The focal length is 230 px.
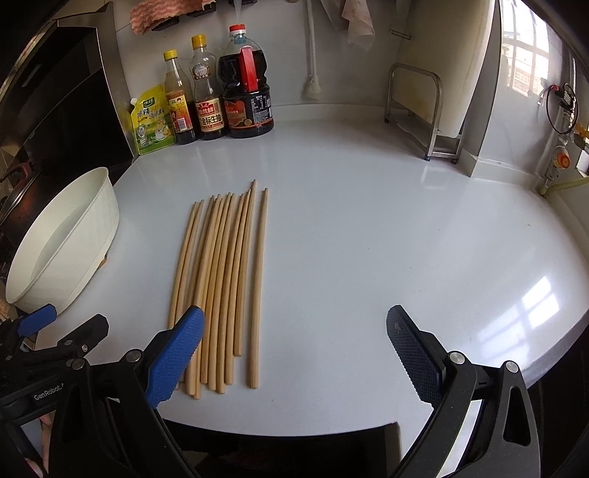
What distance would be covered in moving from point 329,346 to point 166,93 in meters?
0.565

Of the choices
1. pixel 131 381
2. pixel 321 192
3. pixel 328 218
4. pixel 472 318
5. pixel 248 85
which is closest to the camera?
pixel 131 381

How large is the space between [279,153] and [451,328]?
1.187 ft

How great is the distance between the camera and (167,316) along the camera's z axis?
0.187 meters

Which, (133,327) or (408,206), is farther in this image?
(408,206)

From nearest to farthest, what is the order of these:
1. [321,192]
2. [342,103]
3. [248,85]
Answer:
[321,192] < [248,85] < [342,103]

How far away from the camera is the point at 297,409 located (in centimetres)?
13.5

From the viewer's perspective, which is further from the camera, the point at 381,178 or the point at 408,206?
the point at 381,178

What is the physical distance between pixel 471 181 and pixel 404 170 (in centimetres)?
14.4

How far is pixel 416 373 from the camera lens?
71 mm

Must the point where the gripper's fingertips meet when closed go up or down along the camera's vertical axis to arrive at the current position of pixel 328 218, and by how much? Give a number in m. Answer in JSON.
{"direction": "up", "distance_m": 0.073}

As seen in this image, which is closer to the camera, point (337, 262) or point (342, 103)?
point (337, 262)

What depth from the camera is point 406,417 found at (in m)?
0.121

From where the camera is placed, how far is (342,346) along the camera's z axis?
0.541 ft

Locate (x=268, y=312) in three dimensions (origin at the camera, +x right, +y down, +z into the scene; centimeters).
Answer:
(-2.3, 5.2, 18.8)

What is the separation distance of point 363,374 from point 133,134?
0.695 m

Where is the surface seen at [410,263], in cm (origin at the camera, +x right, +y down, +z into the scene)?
(11.6, 1.3, 21.0)

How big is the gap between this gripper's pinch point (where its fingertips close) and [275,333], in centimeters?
5.9

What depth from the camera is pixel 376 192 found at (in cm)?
28.5

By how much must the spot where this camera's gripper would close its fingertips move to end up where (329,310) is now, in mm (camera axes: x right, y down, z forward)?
(28, 14, 57)

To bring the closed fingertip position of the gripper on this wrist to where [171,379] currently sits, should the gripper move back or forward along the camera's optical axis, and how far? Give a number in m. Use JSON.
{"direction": "back", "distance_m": 0.061}

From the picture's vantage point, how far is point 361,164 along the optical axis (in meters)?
0.334

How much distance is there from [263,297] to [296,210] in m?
0.118

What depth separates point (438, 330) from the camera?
0.163 m

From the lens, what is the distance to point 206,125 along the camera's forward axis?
0.421 m

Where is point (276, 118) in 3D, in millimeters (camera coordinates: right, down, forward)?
(-47, -325, 485)

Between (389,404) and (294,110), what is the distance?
574 millimetres
